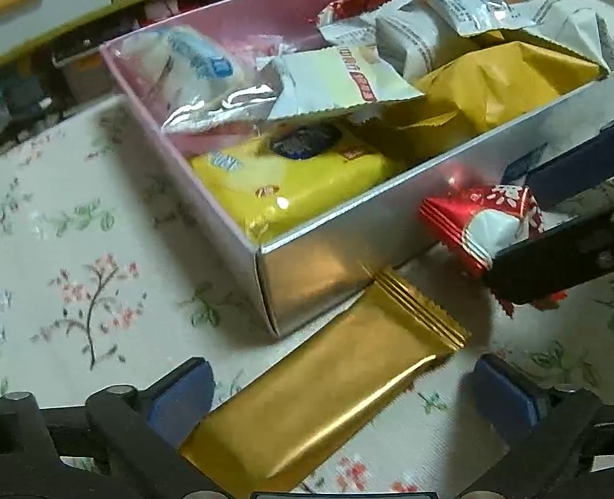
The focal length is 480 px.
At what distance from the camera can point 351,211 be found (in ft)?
0.447

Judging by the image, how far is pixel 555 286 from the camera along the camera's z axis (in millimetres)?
125

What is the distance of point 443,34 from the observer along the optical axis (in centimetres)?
21.1

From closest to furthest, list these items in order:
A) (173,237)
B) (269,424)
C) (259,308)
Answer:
1. (269,424)
2. (259,308)
3. (173,237)

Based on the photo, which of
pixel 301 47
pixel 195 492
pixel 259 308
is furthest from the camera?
pixel 301 47

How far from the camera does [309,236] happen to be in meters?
0.133

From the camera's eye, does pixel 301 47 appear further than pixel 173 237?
Yes

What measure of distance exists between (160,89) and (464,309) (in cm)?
16.0

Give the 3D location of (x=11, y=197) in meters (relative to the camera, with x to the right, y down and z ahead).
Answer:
(-0.163, -0.028, 0.224)

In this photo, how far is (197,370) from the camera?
4.86 inches

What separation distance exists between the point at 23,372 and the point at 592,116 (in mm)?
281

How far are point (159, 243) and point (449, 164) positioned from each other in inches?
4.80

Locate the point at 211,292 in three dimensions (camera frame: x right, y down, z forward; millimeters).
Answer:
(-37, 16, 179)

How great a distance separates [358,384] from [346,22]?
0.639 ft

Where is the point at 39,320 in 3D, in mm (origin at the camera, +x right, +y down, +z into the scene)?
(-112, 29, 174)

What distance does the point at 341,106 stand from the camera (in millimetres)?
174

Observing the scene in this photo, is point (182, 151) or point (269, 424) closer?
point (269, 424)

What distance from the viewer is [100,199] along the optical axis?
8.54 inches

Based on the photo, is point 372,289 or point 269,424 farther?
point 372,289

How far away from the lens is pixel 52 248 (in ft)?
0.652

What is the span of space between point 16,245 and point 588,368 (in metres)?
0.253

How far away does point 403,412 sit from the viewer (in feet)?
0.472

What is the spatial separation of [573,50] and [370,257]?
0.484 ft
